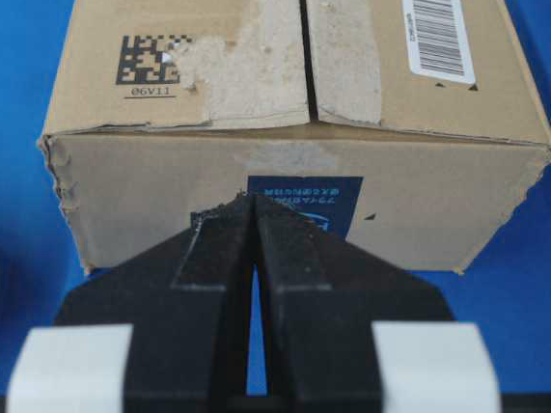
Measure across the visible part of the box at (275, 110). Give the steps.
Physical span: about 20.1 cm
Opposite edges: (49, 110), (542, 110)
Span in pixels = 542 - 49 = 493 px
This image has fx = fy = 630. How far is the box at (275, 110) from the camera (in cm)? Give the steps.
Distance from the camera = focal length * physical span / span in pixels = 630 * 20.1 / 493 = 25.7 cm
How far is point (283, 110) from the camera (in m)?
0.247
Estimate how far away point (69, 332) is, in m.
0.084
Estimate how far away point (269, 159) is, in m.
0.254
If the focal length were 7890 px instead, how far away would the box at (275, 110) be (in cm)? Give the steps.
Distance from the camera = focal length * physical span / span in pixels = 7890 * 20.1 / 493 = 321.7 cm
